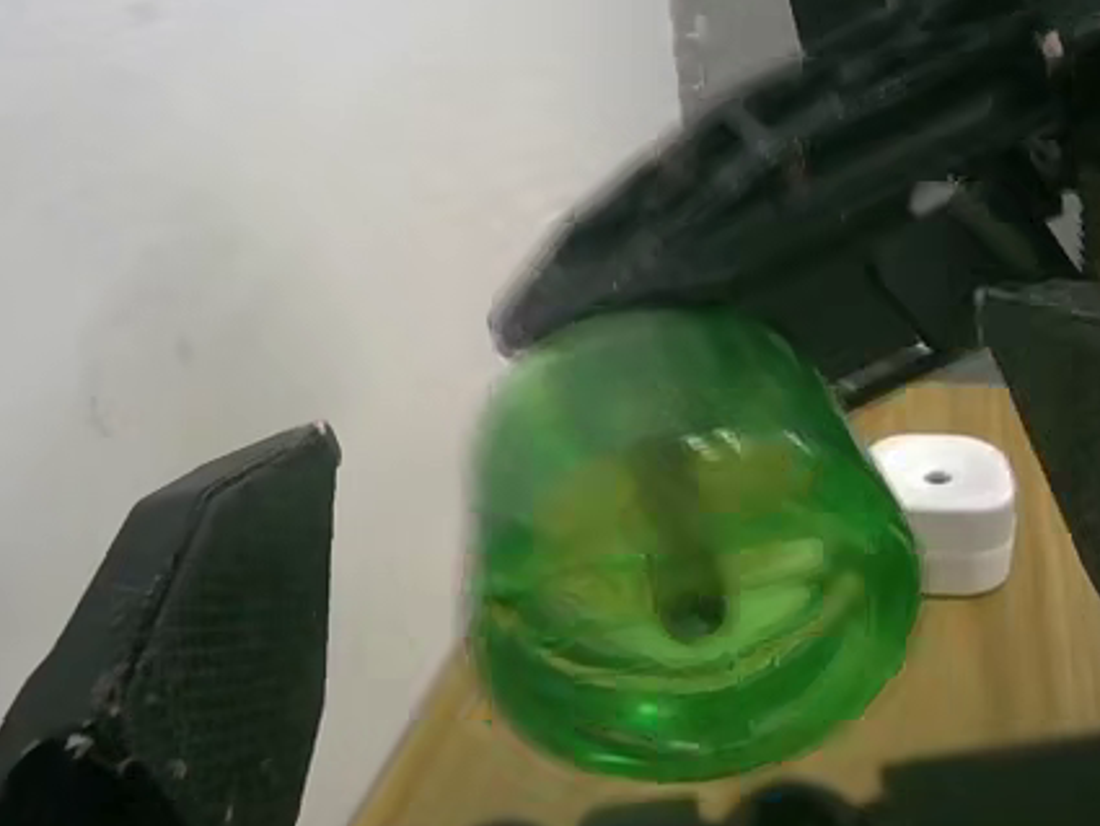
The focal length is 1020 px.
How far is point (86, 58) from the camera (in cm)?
23.8
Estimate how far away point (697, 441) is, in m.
0.10
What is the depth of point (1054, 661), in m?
0.37
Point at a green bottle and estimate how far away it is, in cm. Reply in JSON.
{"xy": [697, 565], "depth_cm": 10.2}
